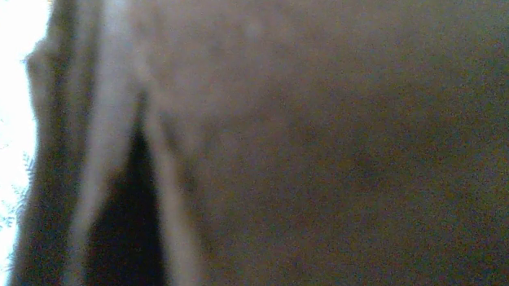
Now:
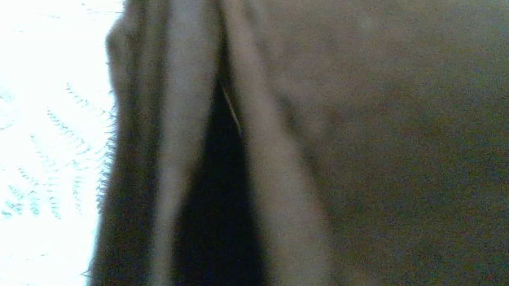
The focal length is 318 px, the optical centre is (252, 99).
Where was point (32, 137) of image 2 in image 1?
[23, 156]
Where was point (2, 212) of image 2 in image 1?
out of view
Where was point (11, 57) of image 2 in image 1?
[11, 84]
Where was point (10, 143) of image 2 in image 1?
[6, 162]
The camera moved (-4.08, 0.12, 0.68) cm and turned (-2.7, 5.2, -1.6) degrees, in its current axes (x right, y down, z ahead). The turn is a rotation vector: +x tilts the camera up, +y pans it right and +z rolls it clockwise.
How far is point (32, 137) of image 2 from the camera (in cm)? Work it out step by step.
In image 1: (23, 156)
Lens distortion: small
Corrected for the turn = (23, 156) rotated by (2.7, -5.2, 1.6) degrees = (-24, 137)
Shift in x = -24 - 32 = -56 px
Pixels from centre = -24 - 252 = -276 px
Depth = (focal length * move right - pixels from centre * move ahead) / shift = (318 * (-4.08) - (-276) * 0.68) / (-56) = (-1297.44 - (-187.68)) / (-56) = -1109.76 / (-56) = 19.8 cm
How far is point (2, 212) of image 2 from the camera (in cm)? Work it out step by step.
In image 1: out of view, so can't triangulate
Depth ≈ 18.5 cm
